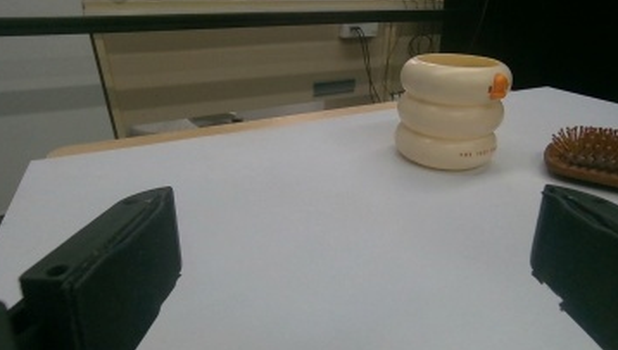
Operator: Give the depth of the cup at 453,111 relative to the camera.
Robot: Close to 34 centimetres.
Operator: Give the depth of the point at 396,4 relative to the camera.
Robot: Close to 160 centimetres.
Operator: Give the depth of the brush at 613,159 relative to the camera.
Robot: Close to 34 centimetres.
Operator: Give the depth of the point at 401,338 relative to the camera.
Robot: Close to 19 centimetres.
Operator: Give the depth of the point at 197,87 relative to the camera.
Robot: Close to 146 centimetres.
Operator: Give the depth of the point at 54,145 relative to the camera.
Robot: Close to 129 centimetres.
